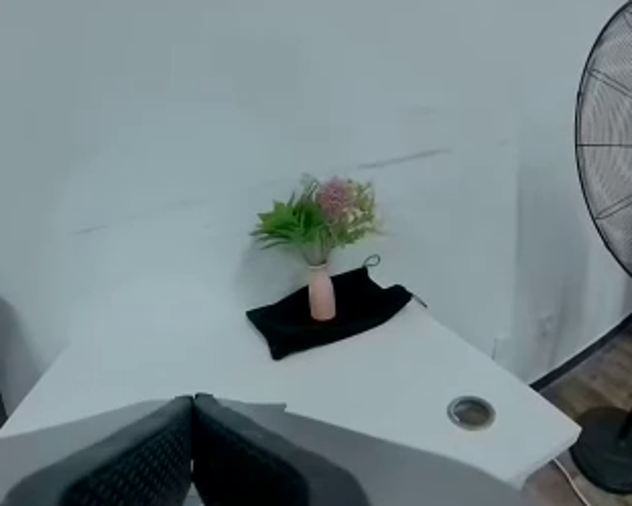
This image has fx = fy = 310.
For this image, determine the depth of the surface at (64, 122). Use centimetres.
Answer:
51.3 centimetres.
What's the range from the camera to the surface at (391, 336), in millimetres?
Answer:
618 millimetres.
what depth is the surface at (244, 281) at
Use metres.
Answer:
0.745 metres.
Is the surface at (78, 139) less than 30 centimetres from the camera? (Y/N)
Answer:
N.
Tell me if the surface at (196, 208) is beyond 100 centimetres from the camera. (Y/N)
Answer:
N.
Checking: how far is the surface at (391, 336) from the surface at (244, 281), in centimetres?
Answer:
35.5 centimetres.
